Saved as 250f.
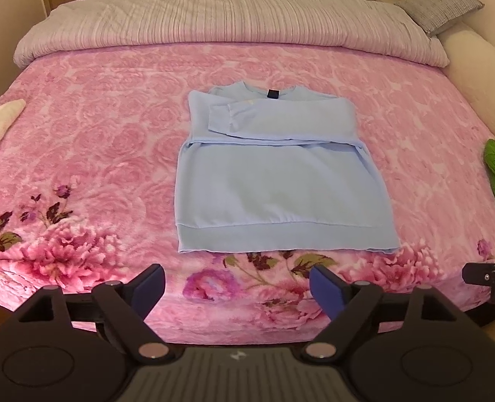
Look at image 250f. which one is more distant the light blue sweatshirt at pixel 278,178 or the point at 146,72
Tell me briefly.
the point at 146,72
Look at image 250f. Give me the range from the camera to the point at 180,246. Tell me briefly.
Maybe 48.3 centimeters.
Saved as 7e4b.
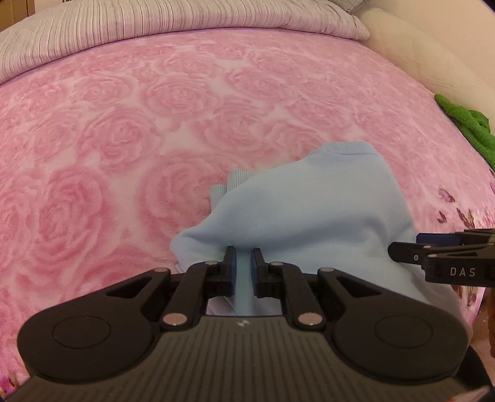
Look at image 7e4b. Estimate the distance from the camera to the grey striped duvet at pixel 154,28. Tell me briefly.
Close to 48.4 centimeters.
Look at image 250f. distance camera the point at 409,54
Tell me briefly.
It's 100.3 centimeters away.
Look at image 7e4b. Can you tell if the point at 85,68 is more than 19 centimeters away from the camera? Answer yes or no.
Yes.
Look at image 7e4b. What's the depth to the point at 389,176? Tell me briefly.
The depth is 20.9 centimeters.
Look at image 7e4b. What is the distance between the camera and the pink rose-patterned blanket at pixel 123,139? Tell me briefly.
Its depth is about 24.9 centimeters.
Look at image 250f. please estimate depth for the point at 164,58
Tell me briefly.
Somewhere near 88.9 centimeters.
